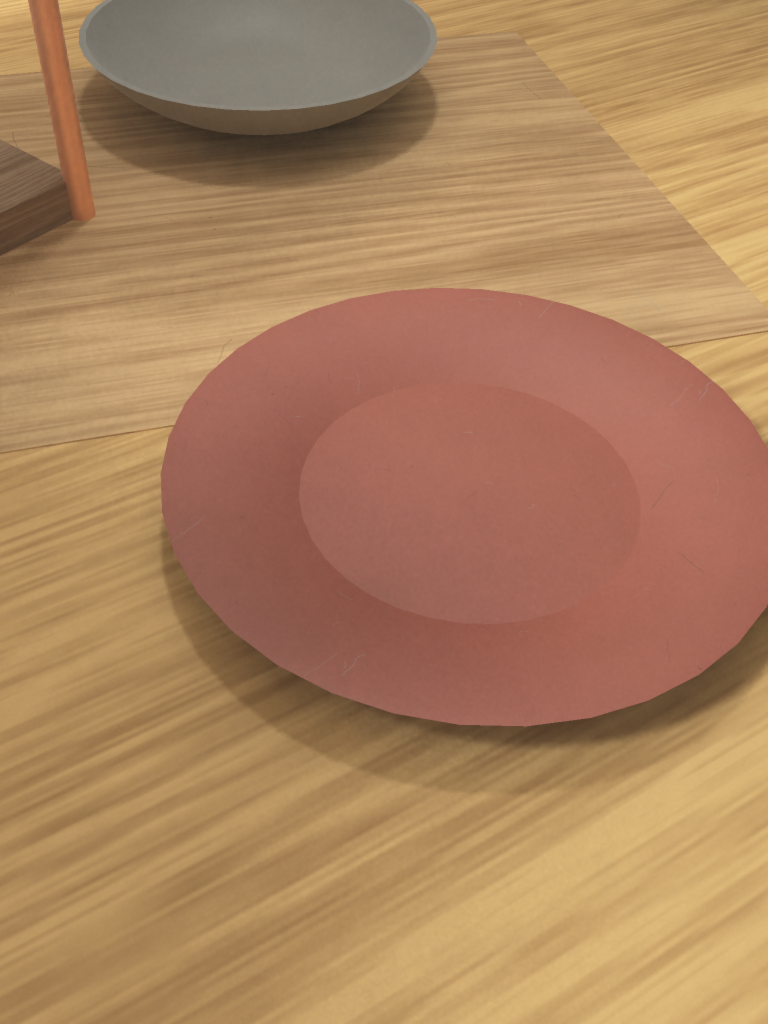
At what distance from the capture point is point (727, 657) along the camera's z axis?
0.282 m

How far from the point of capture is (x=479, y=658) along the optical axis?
266mm

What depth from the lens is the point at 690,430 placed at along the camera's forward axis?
1.072 feet

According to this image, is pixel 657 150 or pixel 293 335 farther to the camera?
pixel 657 150

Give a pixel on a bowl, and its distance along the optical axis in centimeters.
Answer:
(258, 58), 52.0 centimeters

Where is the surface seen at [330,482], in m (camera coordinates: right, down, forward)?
(-0.016, -0.009, 0.317)

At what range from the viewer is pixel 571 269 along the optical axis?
1.337ft

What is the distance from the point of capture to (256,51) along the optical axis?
20.69 inches

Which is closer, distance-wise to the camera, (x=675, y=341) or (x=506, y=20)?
(x=675, y=341)

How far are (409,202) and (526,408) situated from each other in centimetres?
13.7

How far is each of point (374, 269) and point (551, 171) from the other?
109mm

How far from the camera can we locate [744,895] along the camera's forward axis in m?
0.237

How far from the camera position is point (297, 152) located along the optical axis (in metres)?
0.464

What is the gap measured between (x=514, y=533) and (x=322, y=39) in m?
0.333

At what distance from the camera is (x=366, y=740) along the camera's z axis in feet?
0.857

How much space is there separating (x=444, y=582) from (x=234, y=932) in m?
0.106

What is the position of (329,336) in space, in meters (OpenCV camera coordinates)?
(-0.018, -0.057, 0.352)

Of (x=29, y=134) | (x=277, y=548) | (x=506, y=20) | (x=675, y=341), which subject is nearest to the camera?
(x=277, y=548)
